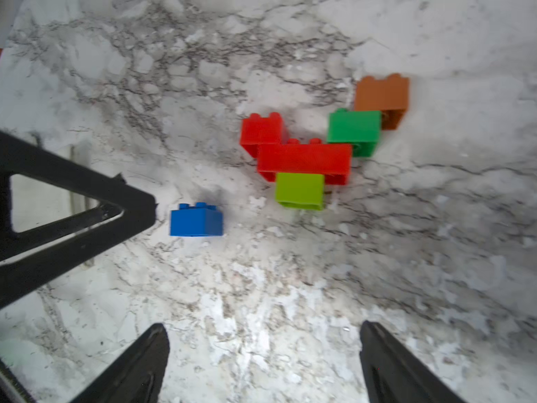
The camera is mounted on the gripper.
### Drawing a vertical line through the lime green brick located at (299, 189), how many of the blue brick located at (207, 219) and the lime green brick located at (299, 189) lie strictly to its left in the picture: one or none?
One

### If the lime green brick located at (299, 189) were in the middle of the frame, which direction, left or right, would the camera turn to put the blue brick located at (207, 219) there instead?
Left

